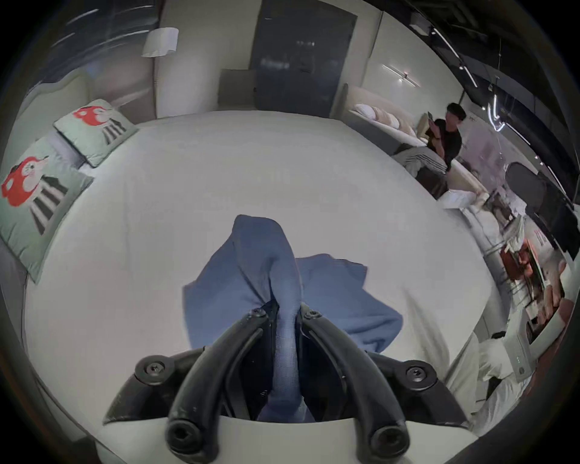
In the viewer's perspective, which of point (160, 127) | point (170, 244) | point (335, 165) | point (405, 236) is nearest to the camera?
point (170, 244)

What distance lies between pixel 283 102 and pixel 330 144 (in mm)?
2241

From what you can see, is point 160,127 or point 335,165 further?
point 160,127

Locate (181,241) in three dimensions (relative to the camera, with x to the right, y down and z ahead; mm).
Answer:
(-194, 17, 265)

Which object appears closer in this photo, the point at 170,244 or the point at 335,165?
the point at 170,244

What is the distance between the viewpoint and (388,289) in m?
0.272

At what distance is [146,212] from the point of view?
28.7 cm

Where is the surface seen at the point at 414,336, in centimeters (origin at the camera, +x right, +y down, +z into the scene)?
(21.5, 18.3, 21.1)

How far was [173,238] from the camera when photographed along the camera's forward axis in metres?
0.265

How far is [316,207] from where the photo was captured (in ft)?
1.248

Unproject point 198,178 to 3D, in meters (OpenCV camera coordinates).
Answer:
(-0.236, -0.137, 0.386)

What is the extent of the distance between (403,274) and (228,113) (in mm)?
1167

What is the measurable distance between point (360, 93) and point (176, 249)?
326.3cm

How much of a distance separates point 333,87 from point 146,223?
10.457 ft

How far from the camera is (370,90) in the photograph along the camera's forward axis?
2169mm

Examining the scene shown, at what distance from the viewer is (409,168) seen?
125.1 cm

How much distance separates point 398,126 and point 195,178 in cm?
334.2

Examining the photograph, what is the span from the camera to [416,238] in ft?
1.262

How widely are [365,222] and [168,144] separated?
73.6 centimetres

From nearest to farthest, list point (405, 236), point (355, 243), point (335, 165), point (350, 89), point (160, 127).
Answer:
point (355, 243)
point (405, 236)
point (335, 165)
point (160, 127)
point (350, 89)

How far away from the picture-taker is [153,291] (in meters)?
0.197

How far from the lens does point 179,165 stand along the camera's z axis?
0.414 metres

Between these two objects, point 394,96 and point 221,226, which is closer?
point 221,226
